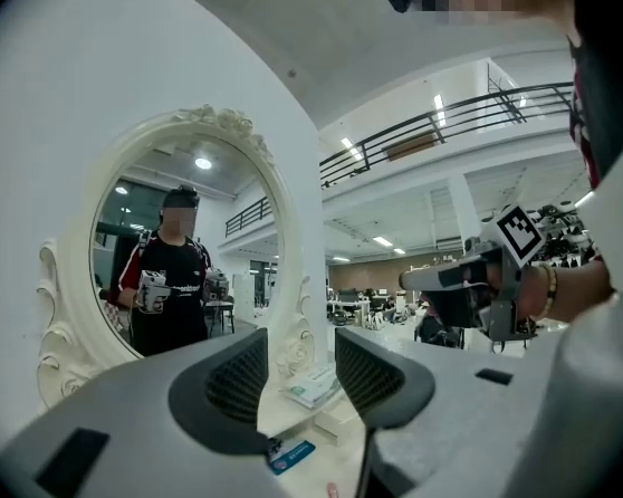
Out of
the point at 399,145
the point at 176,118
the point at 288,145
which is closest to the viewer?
the point at 176,118

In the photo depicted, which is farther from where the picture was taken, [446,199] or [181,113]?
[446,199]

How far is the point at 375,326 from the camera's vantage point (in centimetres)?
443.5

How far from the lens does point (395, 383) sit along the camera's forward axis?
0.194 feet

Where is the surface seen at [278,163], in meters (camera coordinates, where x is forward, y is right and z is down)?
(0.520, -0.108, -0.287)

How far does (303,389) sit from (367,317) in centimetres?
518.1

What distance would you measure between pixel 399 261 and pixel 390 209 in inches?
122.32

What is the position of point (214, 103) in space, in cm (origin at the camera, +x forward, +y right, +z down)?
(32.9, -25.7, -40.0)

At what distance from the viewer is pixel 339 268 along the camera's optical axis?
5.657 meters

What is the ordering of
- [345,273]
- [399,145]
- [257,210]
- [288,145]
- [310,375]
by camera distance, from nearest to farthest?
1. [310,375]
2. [288,145]
3. [399,145]
4. [257,210]
5. [345,273]

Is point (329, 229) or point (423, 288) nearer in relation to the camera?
point (423, 288)

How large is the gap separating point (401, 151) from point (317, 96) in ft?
7.993

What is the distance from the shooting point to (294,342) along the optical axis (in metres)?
0.438

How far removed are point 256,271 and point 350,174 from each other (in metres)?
2.829

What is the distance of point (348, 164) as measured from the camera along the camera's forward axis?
3032 mm

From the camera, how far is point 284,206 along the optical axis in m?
0.494

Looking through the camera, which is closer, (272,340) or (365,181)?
(272,340)

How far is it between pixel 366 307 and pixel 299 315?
5323 millimetres

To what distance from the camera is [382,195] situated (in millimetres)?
2409

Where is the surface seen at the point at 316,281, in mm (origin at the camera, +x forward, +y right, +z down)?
(625, 19, 124)

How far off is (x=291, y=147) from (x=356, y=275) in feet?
17.876

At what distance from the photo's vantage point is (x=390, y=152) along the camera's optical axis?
2.604m

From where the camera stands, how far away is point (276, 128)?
1.774ft
